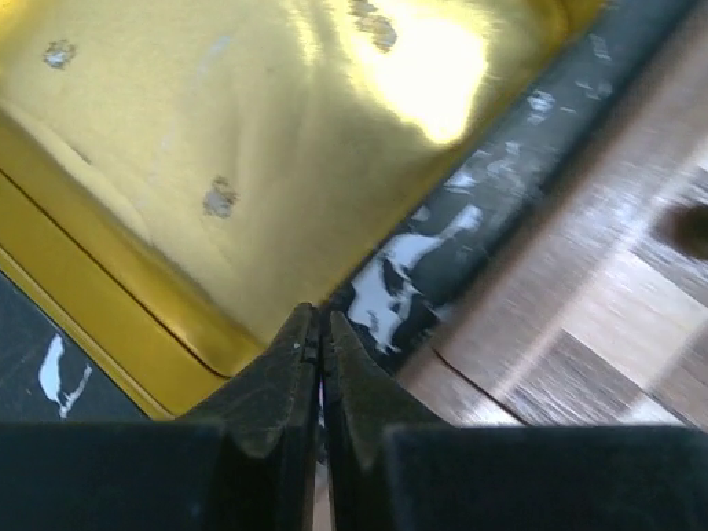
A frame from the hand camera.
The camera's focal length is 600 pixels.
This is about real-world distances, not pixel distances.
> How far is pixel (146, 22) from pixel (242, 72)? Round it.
About 4 cm
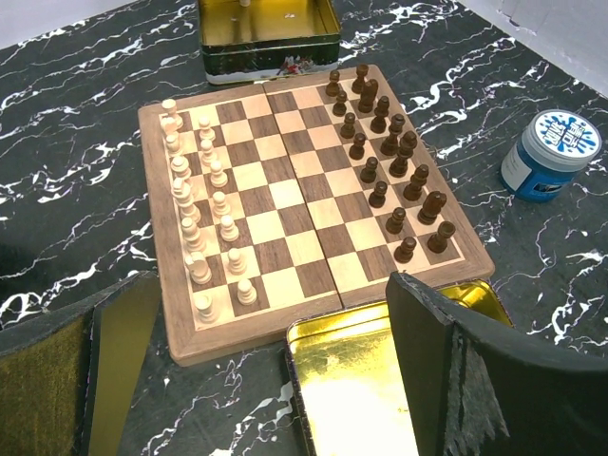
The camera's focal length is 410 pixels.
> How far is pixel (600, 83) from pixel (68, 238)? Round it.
About 66 cm
